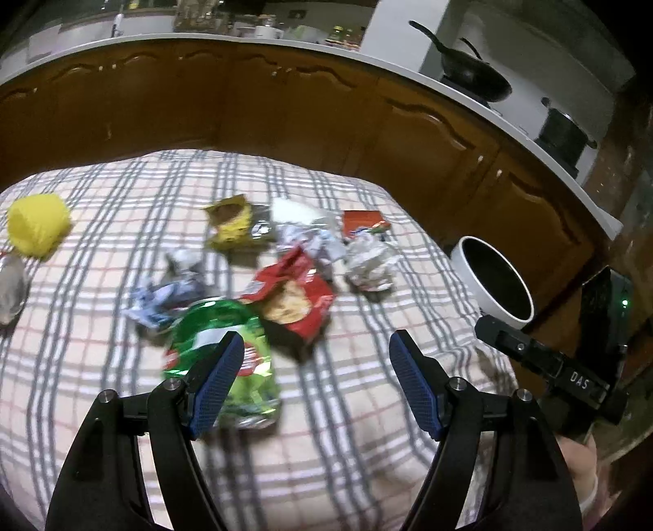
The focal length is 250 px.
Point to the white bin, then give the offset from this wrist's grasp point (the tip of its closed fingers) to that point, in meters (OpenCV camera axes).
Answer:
(496, 282), offset (0.388, -0.007, 0.304)

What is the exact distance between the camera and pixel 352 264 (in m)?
0.249

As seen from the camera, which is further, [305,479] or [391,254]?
[391,254]

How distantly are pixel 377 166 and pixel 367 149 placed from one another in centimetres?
7.3

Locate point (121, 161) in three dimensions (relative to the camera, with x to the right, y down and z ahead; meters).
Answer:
(-0.320, -0.179, 0.300)

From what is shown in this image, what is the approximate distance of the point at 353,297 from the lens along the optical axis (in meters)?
0.262

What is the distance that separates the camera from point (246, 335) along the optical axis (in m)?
0.158

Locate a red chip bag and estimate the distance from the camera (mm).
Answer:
[294,298], 197 mm

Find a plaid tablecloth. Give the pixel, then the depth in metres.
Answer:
[335, 409], 0.171 metres

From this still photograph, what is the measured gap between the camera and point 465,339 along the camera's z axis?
251 mm

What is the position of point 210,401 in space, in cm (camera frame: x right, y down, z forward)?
(-3.6, 4.6, 7.4)

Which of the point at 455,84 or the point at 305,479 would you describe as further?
the point at 455,84

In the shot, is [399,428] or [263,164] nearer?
[399,428]

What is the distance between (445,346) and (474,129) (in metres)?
0.661

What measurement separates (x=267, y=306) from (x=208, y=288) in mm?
49

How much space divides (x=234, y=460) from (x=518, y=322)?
1.331ft

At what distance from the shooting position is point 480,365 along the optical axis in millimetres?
229

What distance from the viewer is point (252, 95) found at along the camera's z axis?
1.017 m

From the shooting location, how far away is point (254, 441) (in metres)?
0.138

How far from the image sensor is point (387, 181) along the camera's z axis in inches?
32.19

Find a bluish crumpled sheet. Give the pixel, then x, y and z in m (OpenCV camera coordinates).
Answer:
(172, 292), at (-0.101, 0.016, 0.159)

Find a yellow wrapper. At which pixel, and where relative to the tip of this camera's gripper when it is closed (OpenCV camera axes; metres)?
(231,223), offset (-0.079, -0.079, 0.098)

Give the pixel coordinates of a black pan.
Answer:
[474, 74]
